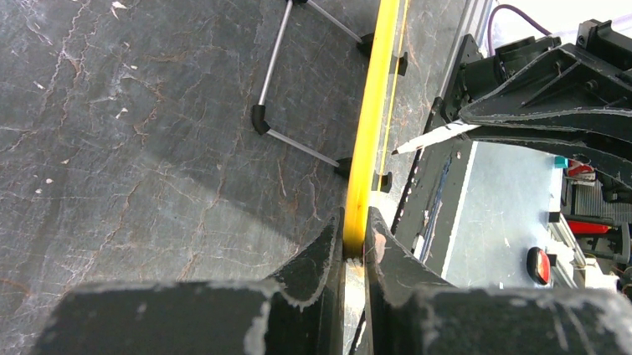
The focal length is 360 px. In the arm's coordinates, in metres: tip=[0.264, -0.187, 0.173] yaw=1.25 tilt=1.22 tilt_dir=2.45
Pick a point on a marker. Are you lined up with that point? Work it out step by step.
Marker: pixel (453, 129)
Spot straight below the gripper: (198, 226)
Gap right in the picture ≈ 0.115 m
Gap up in the picture ≈ 0.066 m
Picture right, in the arm's axes = (cos(yaw), sin(yaw)) = (cos(1.25), sin(1.25)) = (0.315, 0.949)
Picture up, in the arm's axes = (-sin(yaw), cos(yaw)) = (-0.949, 0.315)
Move = gap right × picture right + gap up × picture up = 0.115 × (0.315, 0.949) + 0.066 × (-0.949, 0.315) = (-0.026, 0.130) m
New position = tip + move = (0.264, -0.187) + (-0.026, 0.130) = (0.238, -0.057) m
Distance to move = √((-0.026)² + 0.130²) = 0.133 m
Lined up (within 0.02 m)? 0.133 ≥ 0.02, so no
